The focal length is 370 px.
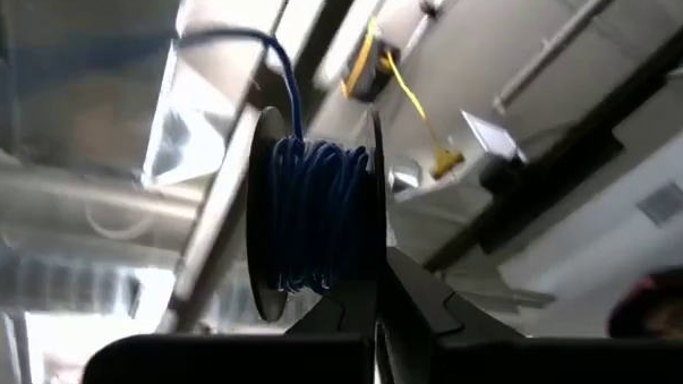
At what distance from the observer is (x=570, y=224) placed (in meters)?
3.122

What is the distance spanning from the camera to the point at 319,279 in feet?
0.358

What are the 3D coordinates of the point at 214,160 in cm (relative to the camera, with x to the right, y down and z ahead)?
(-52.4, -13.1, 151.7)

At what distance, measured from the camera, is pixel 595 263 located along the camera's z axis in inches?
114.64

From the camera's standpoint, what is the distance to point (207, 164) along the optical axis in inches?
60.17

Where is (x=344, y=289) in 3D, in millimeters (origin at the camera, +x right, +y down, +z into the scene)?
(1, 20, 76)

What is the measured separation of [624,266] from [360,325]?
3460 millimetres

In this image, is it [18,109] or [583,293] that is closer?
[18,109]

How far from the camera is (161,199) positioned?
2097 mm

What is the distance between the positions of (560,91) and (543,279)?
75.84 inches

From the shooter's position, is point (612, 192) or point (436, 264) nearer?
point (436, 264)

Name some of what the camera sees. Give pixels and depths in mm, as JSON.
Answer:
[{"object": "small black spool", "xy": [315, 214], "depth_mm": 112}]

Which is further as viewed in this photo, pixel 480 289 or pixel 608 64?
pixel 480 289

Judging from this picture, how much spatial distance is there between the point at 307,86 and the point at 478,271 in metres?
2.981

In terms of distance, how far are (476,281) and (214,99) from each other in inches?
103.32

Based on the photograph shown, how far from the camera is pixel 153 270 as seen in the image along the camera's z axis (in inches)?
89.15

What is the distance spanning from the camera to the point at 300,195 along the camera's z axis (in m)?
0.114

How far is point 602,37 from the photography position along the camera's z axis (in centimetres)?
186.5
